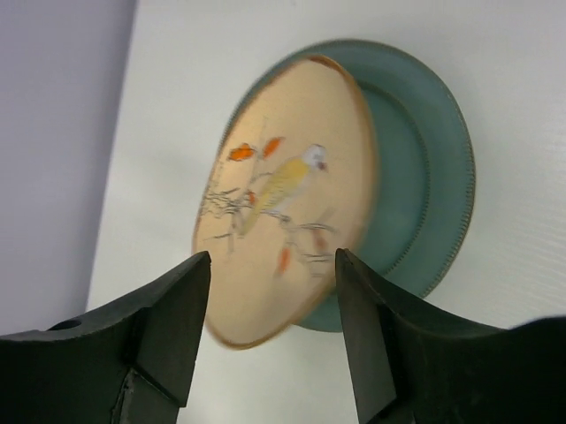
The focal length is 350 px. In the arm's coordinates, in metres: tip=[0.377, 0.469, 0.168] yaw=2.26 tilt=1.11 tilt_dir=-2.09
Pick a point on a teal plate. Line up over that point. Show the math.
Teal plate: at (417, 225)
Spot straight below the gripper: (374, 257)
Offset right in the image ≈ 0.032 m
Offset up in the image ≈ 0.019 m
Image right, in the arm's axes = (cos(yaw), sin(yaw)) = (cos(2.26), sin(2.26)) = (-0.636, 0.772)
Image up, in the arm's axes = (-sin(yaw), cos(yaw)) = (-0.772, -0.636)
Move = offset right · image right + offset up · image up = 0.032 · (-0.636, 0.772) + 0.019 · (-0.772, -0.636) = (-0.035, 0.013) m
Target = tip + move = (0.377, 0.469) + (-0.035, 0.013) = (0.342, 0.482) m
Distance to move = √((-0.035)² + 0.013²) = 0.037 m
Lined up before the move (within 0.02 m)? 0.037 ≥ 0.02, so no
